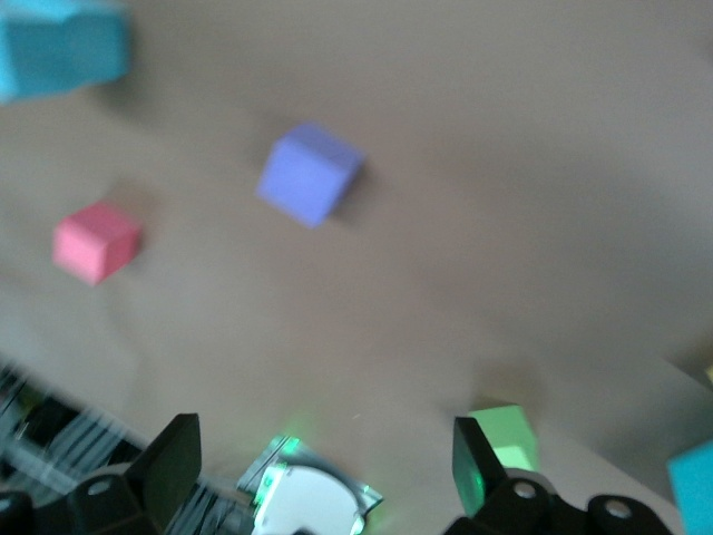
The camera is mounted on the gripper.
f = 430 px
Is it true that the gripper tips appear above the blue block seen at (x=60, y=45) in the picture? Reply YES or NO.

NO.

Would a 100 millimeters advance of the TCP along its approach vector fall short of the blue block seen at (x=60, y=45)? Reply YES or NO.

YES

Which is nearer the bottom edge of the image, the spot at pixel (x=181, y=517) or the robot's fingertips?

The spot at pixel (x=181, y=517).

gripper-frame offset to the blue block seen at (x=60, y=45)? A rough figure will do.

10 inches to the left / 9 inches up / 9 inches forward.

